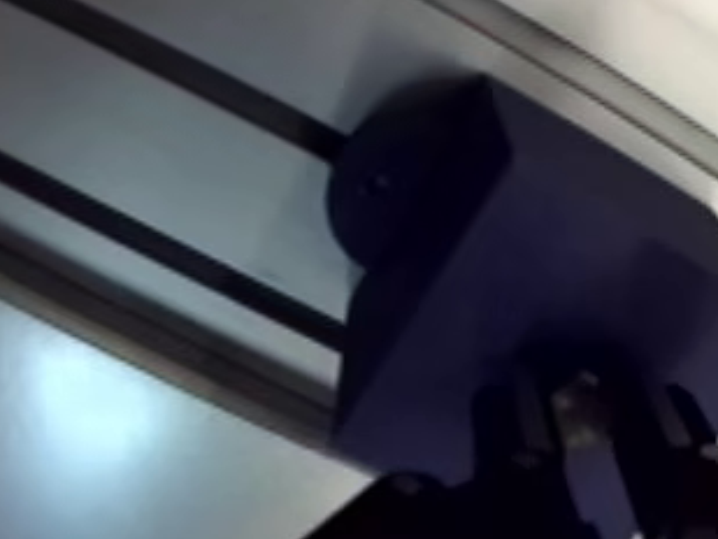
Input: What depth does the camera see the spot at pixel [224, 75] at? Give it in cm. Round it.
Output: ~23cm
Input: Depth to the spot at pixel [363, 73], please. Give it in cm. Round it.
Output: ~22cm
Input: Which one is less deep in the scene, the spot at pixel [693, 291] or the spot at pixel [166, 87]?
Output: The spot at pixel [693, 291]
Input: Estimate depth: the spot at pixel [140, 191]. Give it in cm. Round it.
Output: ~24cm
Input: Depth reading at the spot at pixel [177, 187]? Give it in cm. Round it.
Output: ~24cm
